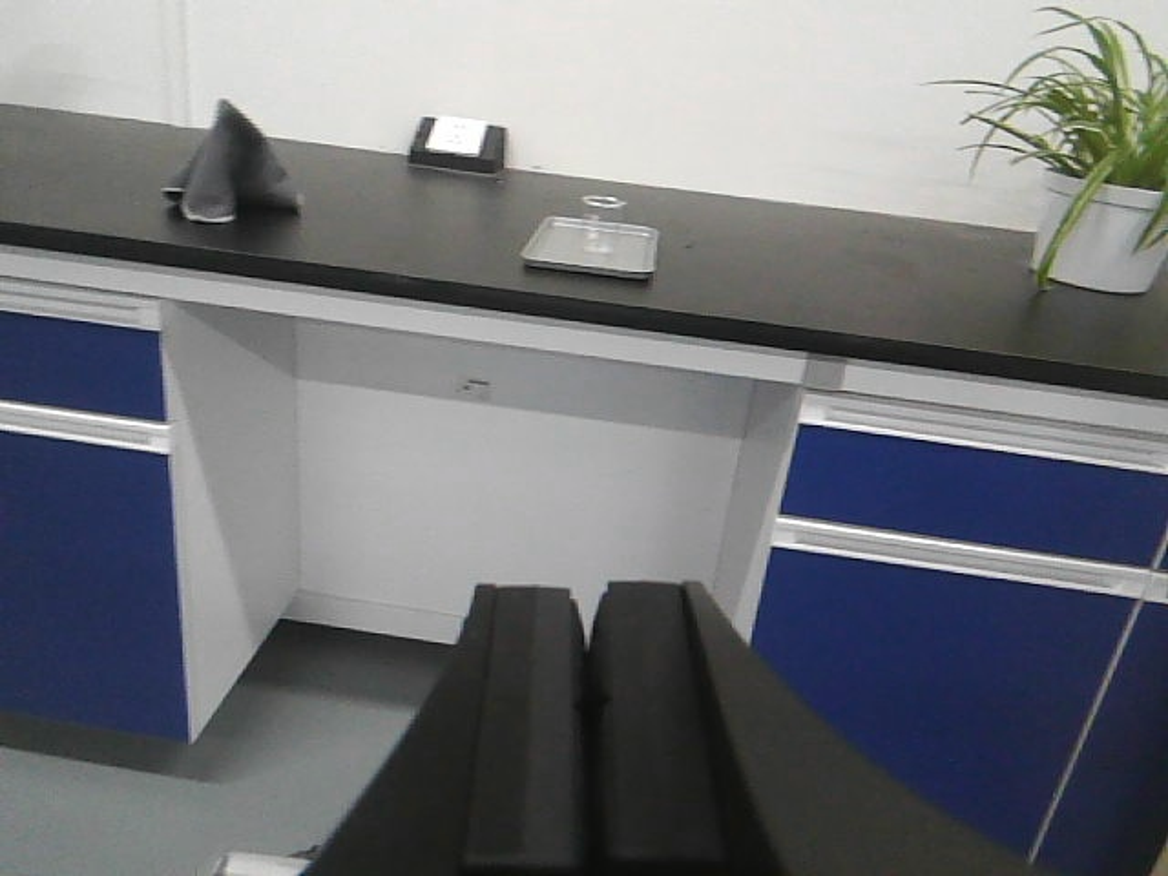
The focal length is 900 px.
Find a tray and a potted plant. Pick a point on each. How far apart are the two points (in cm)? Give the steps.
Tray: at (566, 245), depth ≈ 109.4 cm
Potted plant: at (1081, 110), depth ≈ 113.5 cm
Offset across the image ≈ 66.4 cm
Depth offset = 113.5 - 109.4 = 4.1 cm
Distance = √(offset across the image² + depth offset²) = √(66.4² + 4.1²) = 66.5 cm
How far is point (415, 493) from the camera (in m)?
1.47
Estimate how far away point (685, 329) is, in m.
0.91
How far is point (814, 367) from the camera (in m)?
0.93
